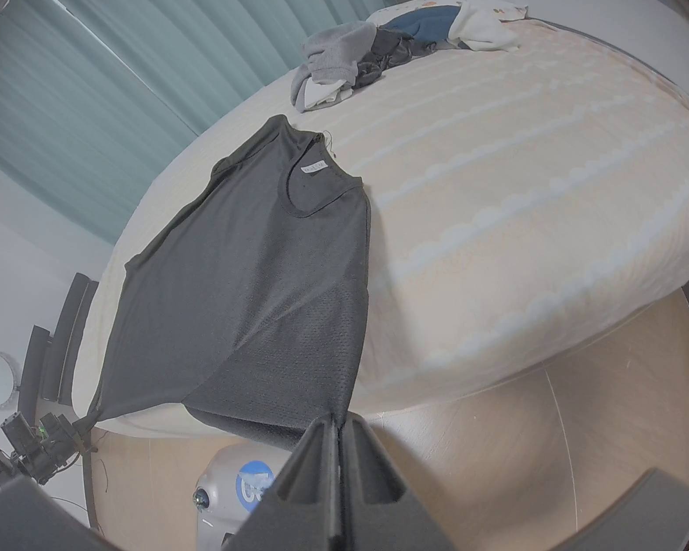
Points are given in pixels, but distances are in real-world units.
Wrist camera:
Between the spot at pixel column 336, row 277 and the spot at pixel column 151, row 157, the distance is 2070 millimetres.
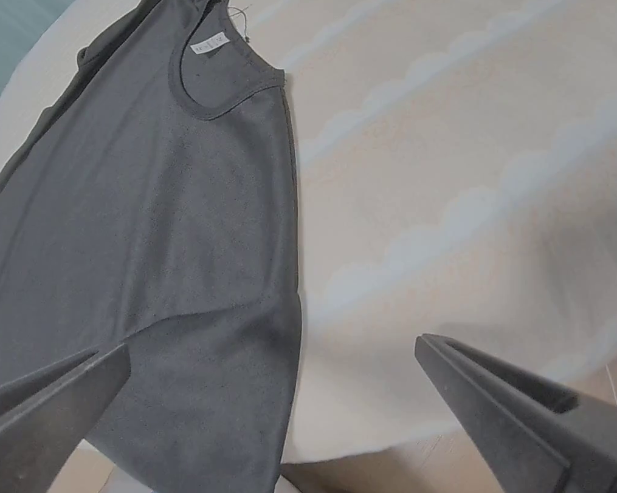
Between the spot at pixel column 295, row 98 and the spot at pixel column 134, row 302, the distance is 161 millimetres.
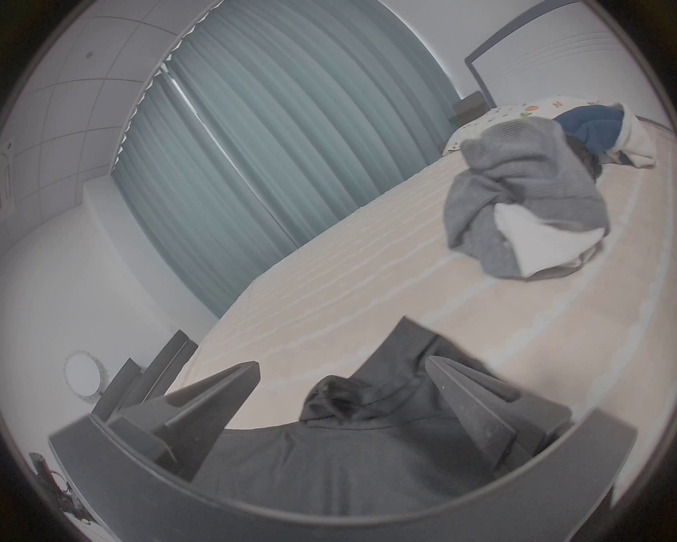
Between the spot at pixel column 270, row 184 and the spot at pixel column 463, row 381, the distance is 1536 millimetres.
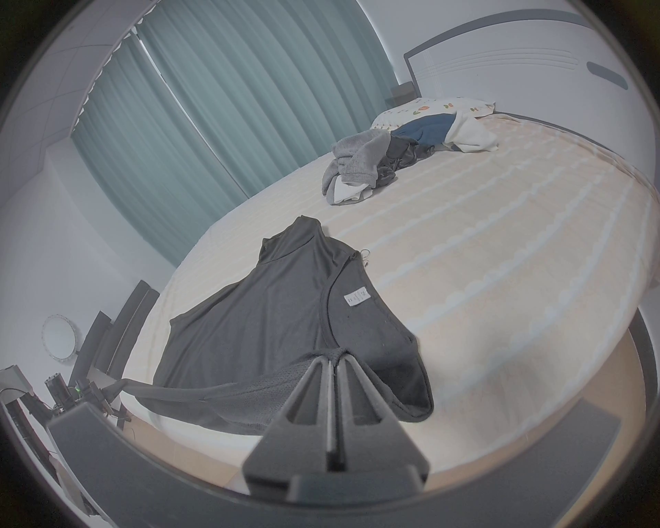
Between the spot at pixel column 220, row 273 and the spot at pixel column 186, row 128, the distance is 1631 millimetres.
